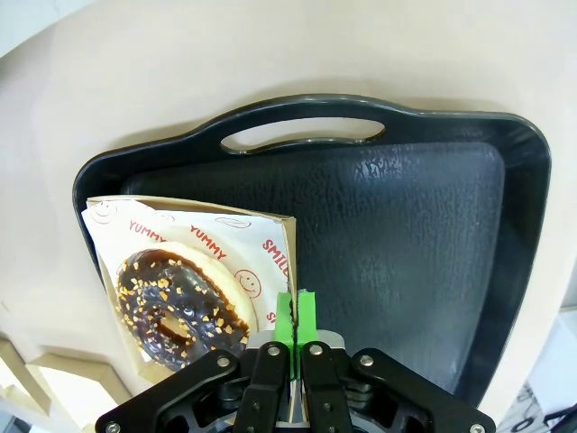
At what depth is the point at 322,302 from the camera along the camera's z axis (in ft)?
0.72

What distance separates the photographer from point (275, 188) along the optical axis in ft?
0.61

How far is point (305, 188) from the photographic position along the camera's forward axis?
0.18 m

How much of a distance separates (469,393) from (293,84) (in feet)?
0.97

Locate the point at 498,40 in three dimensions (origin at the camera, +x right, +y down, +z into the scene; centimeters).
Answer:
(11.9, -10.7, 14.2)

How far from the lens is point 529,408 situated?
1664mm

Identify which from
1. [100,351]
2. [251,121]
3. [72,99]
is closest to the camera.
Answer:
[251,121]

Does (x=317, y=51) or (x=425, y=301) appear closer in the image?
(x=317, y=51)

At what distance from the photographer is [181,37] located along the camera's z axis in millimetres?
153

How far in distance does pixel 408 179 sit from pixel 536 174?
3.15 inches

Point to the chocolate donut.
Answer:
(171, 298)

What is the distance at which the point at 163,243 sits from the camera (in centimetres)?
15.1

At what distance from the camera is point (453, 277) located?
206mm

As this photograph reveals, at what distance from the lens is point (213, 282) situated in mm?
151

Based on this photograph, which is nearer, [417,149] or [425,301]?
[417,149]

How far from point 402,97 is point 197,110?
11.4cm

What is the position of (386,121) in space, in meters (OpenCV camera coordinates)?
(0.045, -0.050, 0.148)

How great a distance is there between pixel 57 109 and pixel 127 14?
80 mm
